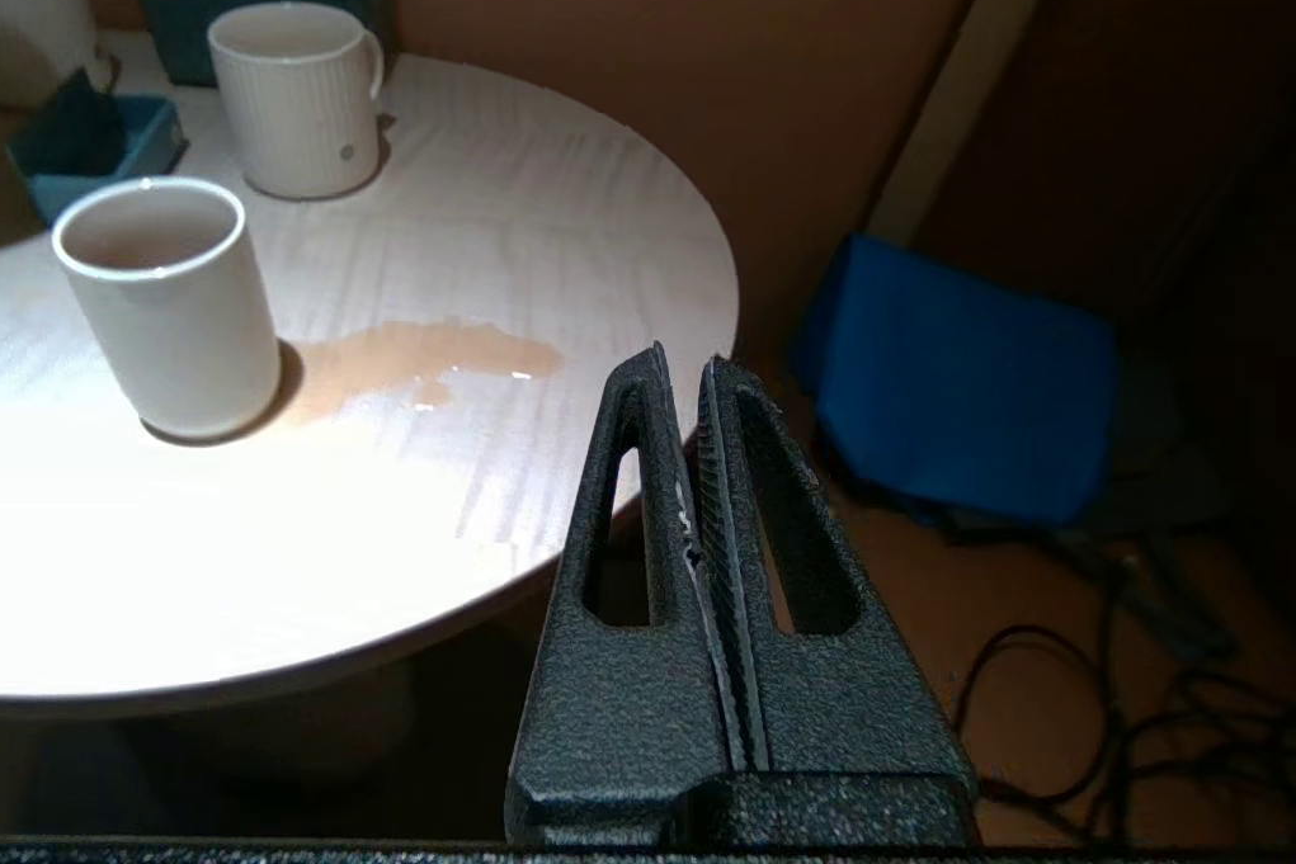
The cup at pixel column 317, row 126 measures 91 mm across.
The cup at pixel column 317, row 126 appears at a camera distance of 506 mm.
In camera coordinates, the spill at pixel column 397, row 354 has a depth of 437 mm.
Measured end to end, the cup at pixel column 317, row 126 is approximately 128 mm.
